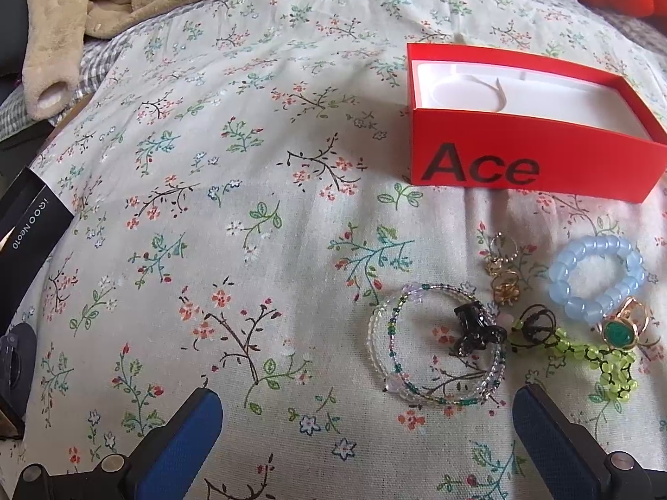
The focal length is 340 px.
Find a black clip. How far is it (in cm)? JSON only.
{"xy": [479, 332], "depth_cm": 15.3}
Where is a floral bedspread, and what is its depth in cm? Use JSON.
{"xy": [232, 170], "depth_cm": 21.1}
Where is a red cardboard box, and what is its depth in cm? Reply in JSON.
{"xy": [495, 118], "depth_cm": 15.2}
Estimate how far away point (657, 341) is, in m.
0.142
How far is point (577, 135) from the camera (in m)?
0.152
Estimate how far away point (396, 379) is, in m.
0.150
